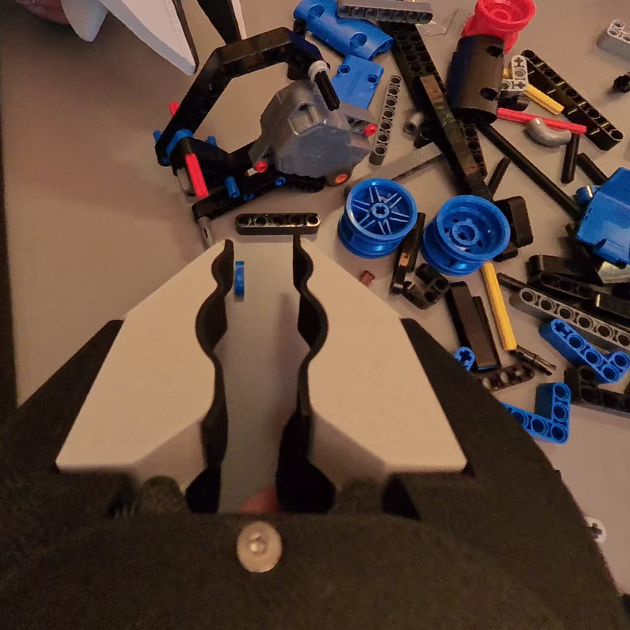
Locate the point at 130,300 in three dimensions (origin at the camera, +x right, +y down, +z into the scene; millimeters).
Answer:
(-82, -7, 160)

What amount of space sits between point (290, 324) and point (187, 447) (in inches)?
4.05

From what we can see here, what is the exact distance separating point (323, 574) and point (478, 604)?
1.8 centimetres

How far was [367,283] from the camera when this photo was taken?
0.174 meters

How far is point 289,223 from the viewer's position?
0.173m

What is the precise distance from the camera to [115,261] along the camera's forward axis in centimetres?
16.4

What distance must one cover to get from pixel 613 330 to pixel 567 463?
0.058m

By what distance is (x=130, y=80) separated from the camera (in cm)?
19.0

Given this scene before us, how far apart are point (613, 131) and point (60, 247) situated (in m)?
0.281

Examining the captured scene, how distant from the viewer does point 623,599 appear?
15.8cm

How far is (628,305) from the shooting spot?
18.5 centimetres

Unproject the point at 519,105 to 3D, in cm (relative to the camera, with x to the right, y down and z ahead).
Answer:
(10.7, -11.4, 21.2)

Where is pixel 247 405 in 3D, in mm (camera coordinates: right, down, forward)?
(-29, 35, 157)

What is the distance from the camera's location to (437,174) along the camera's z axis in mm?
200

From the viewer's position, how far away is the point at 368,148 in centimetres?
16.9

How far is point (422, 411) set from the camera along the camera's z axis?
0.077m
